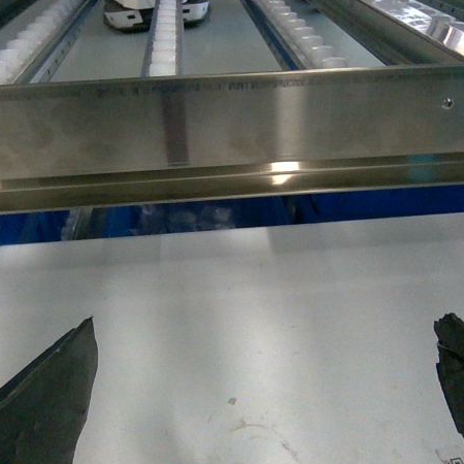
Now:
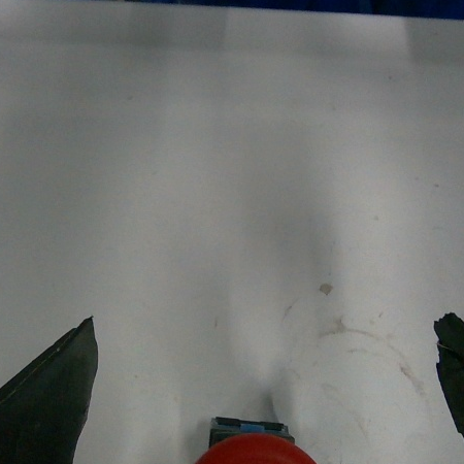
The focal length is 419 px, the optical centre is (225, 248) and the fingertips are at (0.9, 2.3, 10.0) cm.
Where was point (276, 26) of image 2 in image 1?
[191, 242]
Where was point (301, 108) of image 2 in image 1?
[210, 290]
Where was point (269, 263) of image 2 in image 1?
[197, 389]
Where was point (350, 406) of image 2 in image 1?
out of view
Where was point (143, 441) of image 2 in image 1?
out of view
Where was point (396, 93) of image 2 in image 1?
[265, 273]
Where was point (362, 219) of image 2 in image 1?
[251, 353]
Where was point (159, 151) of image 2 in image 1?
[124, 329]
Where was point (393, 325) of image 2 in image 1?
[275, 418]
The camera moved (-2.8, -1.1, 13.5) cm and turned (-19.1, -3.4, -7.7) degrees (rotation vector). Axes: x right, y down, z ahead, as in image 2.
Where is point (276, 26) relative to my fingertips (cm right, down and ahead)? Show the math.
Match in image 1: (191, 242)
Lens distortion: small
Corrected for the turn = (191, 242) rotated by (19.1, 3.4, 7.7) degrees = (226, 94)
Parallax in y = 94 − 26 = 68 px
Pixels from centre = 94 − 248 = -154 px
Depth = (focal length × move down − pixels from centre × move ahead) / parallax = (419 × (-1.1) − (-154) × 13.5) / 68 = (-460.9 − (-2079)) / 68 = 1618.1 / 68 = 23.8 cm
Right of the camera = (x − centre x) × depth / focal length = (276 − 225) × 23.8 / 419 = 2.9 cm
Down from the camera = (y − centre y) × depth / focal length = (26 − 248) × 23.8 / 419 = -12.6 cm
Offset = (right, down, depth) − fingertips = (2.9, -12.6, 23.8) − (0.9, 2.3, 10.0) = (2.0, -14.9, 13.8) cm
Is that point where the fingertips would close? no
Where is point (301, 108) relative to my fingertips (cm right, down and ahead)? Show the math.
Match in image 1: (210, 290)
Lens distortion: small
Corrected for the turn = (210, 290) rotated by (19.1, 3.4, 7.7) degrees = (239, 148)
Parallax in x = 239 − 301 = -62 px
Pixels from centre = 239 − 225 = 14 px
Depth = (focal length × move right − pixels from centre × move ahead) / parallax = (419 × (-2.8) − 14 × 13.5) / (-62) = (-1173.2 − 189) / (-62) = -1362.2 / (-62) = 22.0 cm
Right of the camera = (x − centre x) × depth / focal length = (301 − 225) × 22.0 / 419 = 4.0 cm
Down from the camera = (y − centre y) × depth / focal length = (108 − 248) × 22.0 / 419 = -7.4 cm
Offset = (right, down, depth) − fingertips = (4.0, -7.4, 22.0) − (0.9, 2.3, 10.0) = (3.1, -9.7, 12.0) cm
Is that point where the fingertips would close? no
